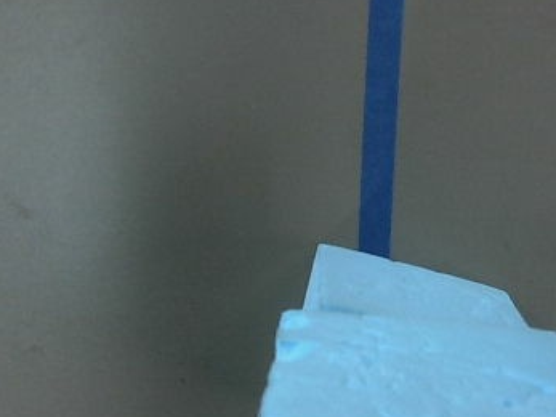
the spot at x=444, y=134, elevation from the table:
0 in.
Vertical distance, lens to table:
9 in.
